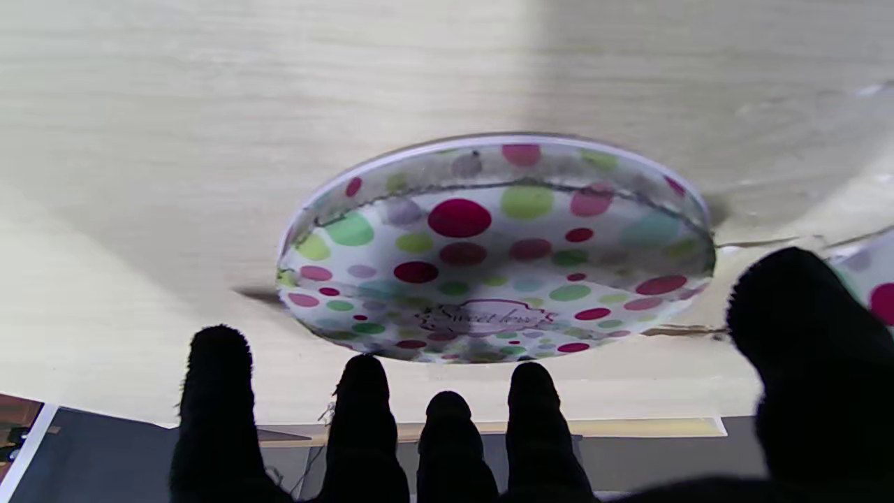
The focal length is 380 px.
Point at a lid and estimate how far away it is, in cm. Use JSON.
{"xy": [488, 252], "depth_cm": 7.6}
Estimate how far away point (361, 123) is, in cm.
7.6
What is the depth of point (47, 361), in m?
0.222
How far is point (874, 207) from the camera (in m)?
0.101
